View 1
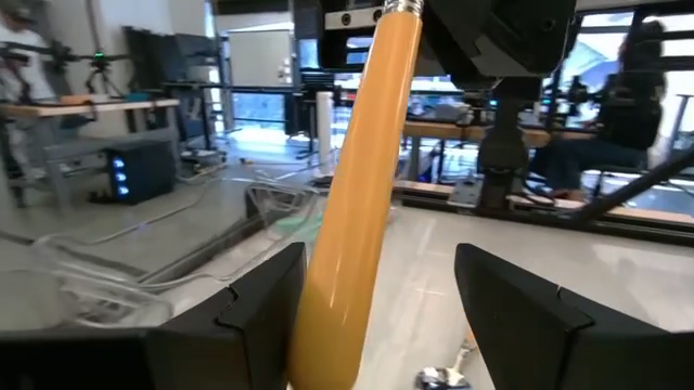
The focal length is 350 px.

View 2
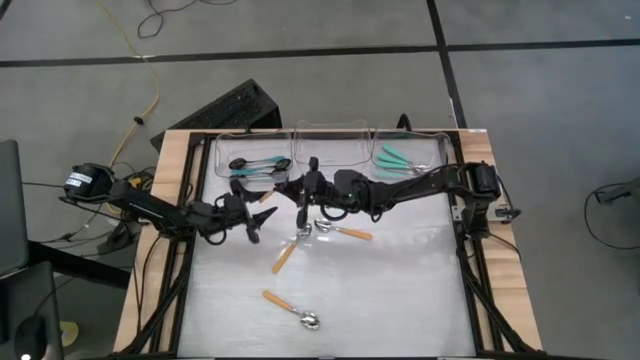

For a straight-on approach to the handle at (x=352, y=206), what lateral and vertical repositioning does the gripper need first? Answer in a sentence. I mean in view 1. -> Shift it 0.9 cm left and 2.4 cm up.
